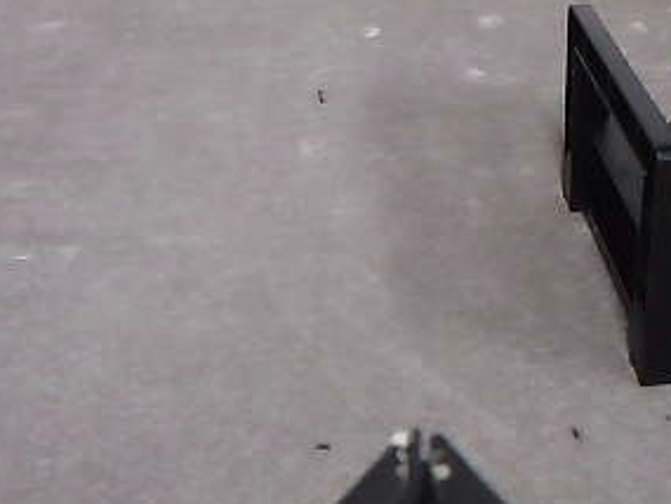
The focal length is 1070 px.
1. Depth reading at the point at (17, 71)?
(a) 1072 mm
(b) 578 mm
(b) 578 mm
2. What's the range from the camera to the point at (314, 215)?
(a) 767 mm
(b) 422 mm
(b) 422 mm
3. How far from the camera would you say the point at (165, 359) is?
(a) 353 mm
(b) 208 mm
(a) 353 mm
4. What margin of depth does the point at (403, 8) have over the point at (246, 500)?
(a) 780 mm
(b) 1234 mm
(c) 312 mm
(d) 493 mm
(c) 312 mm
